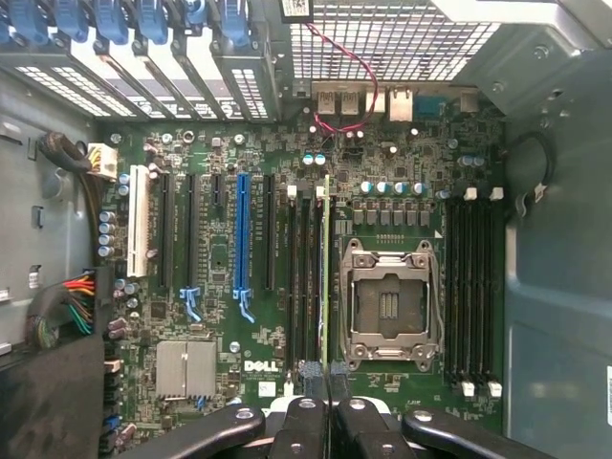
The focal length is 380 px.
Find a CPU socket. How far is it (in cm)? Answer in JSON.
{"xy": [389, 306], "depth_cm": 29.5}
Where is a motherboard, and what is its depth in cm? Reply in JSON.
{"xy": [271, 249], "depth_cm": 29.6}
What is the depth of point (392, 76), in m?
0.260
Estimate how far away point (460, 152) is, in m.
0.301
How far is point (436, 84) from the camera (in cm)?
27.0
